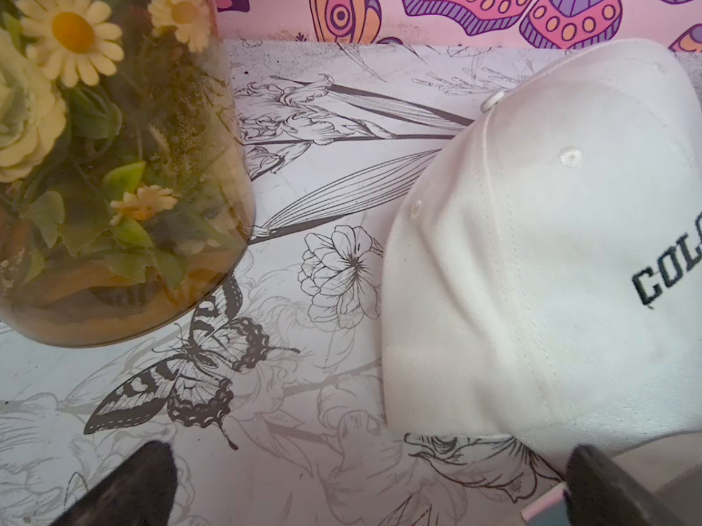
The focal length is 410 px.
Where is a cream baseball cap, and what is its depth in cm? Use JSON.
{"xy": [587, 314], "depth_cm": 15.3}
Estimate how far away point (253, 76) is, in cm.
35.4
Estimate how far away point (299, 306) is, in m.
0.211
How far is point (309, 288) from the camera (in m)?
0.218
